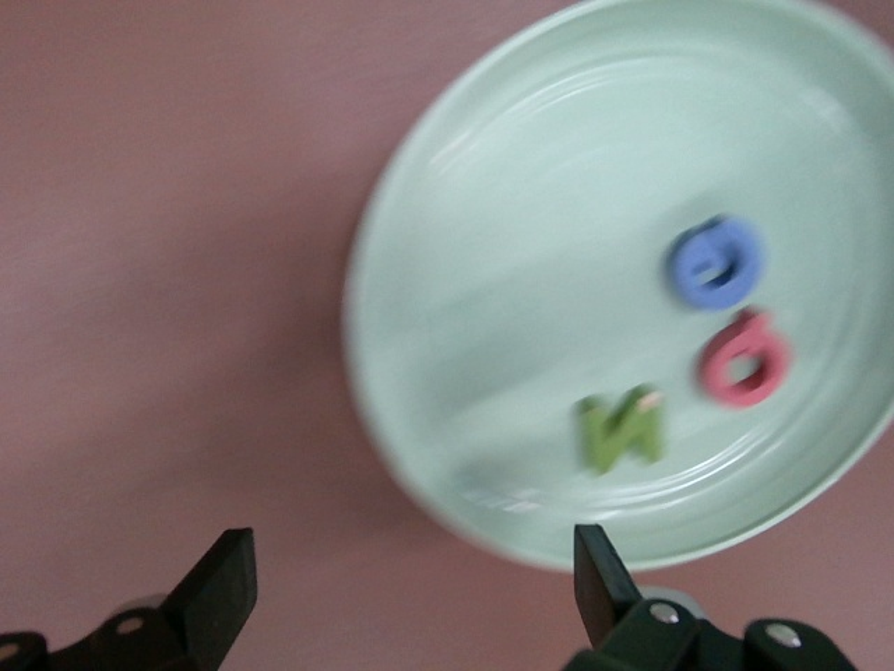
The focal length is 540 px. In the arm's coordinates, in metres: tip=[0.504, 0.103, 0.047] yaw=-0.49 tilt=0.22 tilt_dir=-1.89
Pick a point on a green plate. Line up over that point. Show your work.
Green plate: at (489, 280)
Going straight down, the gripper lands at: (415, 485)
Offset right in the picture ≈ 0.028 m
Offset up in the picture ≈ 0.067 m
Picture right, in the arm's axes = (cos(yaw), sin(yaw)) = (cos(-0.49), sin(-0.49)) = (0.882, -0.471)
Picture up, in the arm's axes = (-sin(yaw), cos(yaw)) = (0.471, 0.882)
Move = offset right × picture right + offset up × picture up = 0.028 × (0.882, -0.471) + 0.067 × (0.471, 0.882) = (0.056, 0.046) m
Goal = tip + move = (0.504, 0.103) + (0.056, 0.046) = (0.560, 0.149) m
Length of the move = √(0.056² + 0.046²) = 0.072 m
Lined up already (within 0.02 m)? 0.072 ≥ 0.02, so no
